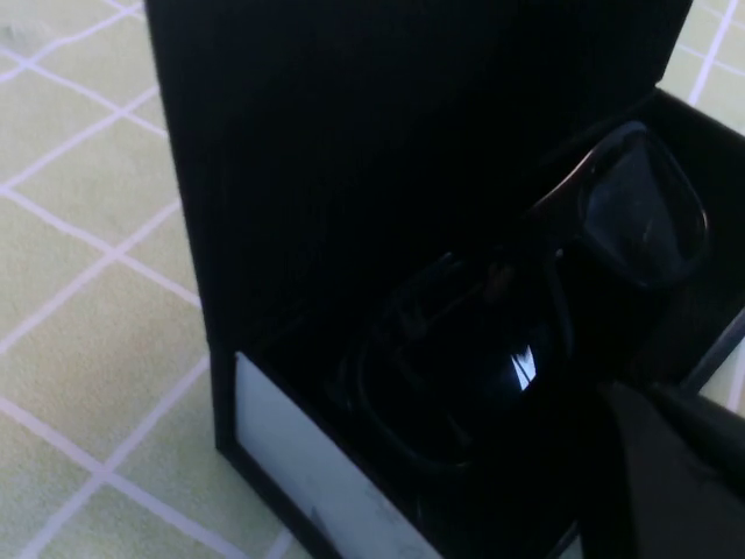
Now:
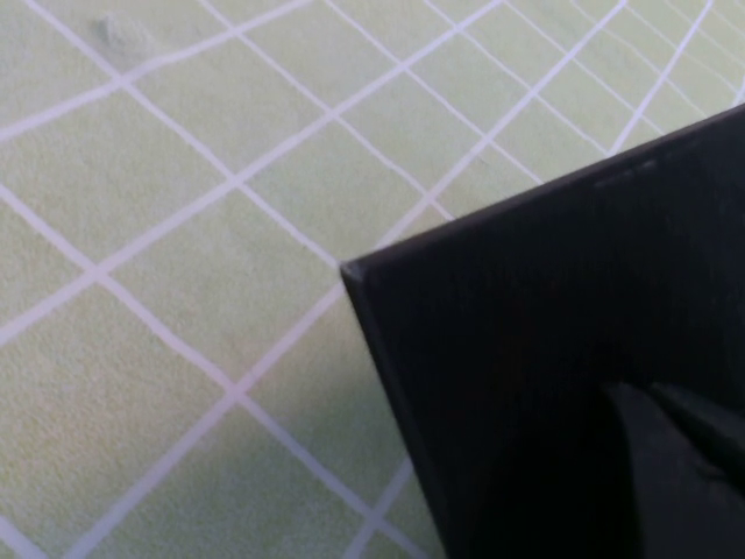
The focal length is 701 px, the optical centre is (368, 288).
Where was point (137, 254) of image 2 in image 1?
[36, 174]
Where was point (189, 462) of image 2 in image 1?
[77, 303]
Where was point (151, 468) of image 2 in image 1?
[46, 309]
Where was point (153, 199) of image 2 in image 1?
[50, 136]
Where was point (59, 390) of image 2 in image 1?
out of view
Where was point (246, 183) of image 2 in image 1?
[131, 112]
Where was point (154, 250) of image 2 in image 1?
[49, 169]
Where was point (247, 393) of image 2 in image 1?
[129, 253]
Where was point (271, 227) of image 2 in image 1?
[154, 139]
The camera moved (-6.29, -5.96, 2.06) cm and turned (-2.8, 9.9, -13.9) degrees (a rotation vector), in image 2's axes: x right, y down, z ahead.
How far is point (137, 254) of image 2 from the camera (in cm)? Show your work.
Same point in image 1: (36, 174)
Lens distortion: small
With the camera's turn undone = (36, 174) rotated by (2.8, -9.9, 13.9) degrees = (-84, 24)
Disparity in y = 24 - 254 = -230 px
Pixels from centre = 24 - 288 = -264 px
Depth = (focal length * move down - pixels from centre * move ahead) / disparity = (701 * (-5.96) - (-264) * 2.06) / (-230) = (-4177.96 - (-543.84)) / (-230) = -3634.12 / (-230) = 15.8 cm
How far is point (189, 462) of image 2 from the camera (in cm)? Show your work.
Same point in image 1: (77, 303)
Lens distortion: small
With the camera's turn undone = (77, 303) rotated by (2.8, -9.9, 13.9) degrees = (-68, 176)
Disparity in y = 176 - 462 = -286 px
Pixels from centre = 176 - 288 = -112 px
Depth = (focal length * move down - pixels from centre * move ahead) / disparity = (701 * (-5.96) - (-112) * 2.06) / (-286) = (-4177.96 - (-230.72)) / (-286) = -3947.24 / (-286) = 13.8 cm
